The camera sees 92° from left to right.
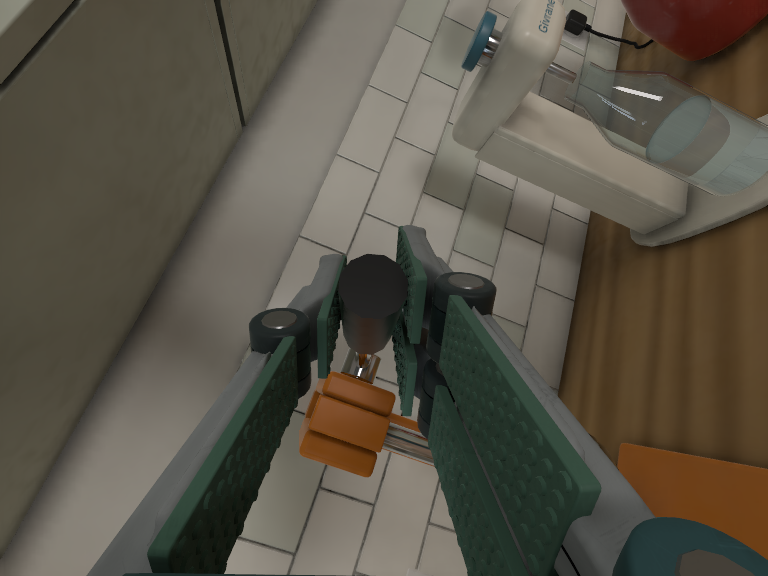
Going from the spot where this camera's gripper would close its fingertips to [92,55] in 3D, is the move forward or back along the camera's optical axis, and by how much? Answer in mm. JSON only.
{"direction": "forward", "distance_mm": 87}

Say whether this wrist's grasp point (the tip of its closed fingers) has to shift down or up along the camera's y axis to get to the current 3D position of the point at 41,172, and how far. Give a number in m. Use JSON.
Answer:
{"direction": "up", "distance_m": 0.085}

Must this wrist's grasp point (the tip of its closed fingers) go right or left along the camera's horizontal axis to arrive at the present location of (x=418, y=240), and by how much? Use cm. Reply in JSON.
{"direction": "right", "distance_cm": 2.1}

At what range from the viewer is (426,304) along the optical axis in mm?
140

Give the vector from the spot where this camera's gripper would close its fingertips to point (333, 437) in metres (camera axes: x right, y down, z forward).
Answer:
(-0.026, 0.092, 0.065)

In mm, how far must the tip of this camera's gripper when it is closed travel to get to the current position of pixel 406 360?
45

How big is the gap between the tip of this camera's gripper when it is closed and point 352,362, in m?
0.12

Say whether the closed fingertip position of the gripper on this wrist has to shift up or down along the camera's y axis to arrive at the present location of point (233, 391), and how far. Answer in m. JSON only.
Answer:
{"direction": "down", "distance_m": 0.023}

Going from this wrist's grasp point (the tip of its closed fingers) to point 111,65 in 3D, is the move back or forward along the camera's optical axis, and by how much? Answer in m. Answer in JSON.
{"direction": "forward", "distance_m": 0.106}

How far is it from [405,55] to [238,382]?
71.6cm

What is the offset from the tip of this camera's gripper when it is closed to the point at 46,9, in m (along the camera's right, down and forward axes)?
(-0.195, -0.171, 0.047)

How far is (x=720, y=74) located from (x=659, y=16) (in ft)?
0.37

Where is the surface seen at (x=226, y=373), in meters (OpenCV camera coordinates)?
(-0.204, 0.111, 0.481)

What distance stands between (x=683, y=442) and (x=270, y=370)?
43.9 cm

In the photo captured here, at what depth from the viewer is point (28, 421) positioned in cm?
34.7

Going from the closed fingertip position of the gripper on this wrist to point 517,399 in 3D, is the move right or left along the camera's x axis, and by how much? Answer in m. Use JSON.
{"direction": "right", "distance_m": 0.032}

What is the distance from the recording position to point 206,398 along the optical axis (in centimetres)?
46.9

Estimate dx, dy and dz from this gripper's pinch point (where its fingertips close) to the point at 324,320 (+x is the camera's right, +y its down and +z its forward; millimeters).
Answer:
(-14, 6, -47)

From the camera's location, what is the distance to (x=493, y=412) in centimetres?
8.2

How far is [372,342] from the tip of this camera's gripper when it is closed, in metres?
0.02
